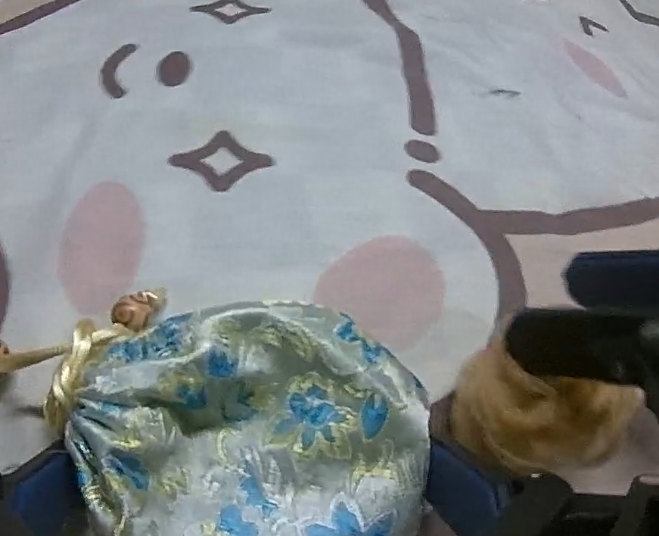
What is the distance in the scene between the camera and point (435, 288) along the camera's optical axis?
200 mm

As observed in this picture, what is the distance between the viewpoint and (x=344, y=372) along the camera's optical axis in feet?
0.396

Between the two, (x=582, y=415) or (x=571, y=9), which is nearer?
(x=582, y=415)

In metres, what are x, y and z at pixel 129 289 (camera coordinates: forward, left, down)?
(0.171, 0.064, 0.007)

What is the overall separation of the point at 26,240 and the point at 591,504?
0.183m

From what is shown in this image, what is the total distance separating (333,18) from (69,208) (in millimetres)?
174

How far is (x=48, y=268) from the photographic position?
0.554 feet

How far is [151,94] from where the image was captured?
222mm

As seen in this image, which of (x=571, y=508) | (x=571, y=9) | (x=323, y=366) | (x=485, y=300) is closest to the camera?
(x=571, y=508)

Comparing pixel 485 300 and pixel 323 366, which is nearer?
pixel 323 366

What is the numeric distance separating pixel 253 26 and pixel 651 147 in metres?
0.248

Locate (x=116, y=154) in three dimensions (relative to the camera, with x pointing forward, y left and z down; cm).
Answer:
(20.1, 8.1, -4.5)

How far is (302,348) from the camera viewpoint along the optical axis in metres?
0.119

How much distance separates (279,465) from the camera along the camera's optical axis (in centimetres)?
11.1

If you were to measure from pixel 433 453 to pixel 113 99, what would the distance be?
0.617 ft

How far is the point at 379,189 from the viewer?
0.220 m

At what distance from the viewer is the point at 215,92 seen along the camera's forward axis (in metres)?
0.229

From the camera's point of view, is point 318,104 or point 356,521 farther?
point 318,104

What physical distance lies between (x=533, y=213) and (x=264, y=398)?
0.540ft

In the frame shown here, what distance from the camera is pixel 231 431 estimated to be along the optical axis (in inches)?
4.49

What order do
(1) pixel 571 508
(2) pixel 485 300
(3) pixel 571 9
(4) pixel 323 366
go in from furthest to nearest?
(3) pixel 571 9 > (2) pixel 485 300 > (4) pixel 323 366 > (1) pixel 571 508

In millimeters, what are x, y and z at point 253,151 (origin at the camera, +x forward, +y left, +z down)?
(214, 29, -46)

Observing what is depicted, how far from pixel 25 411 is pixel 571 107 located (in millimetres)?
309
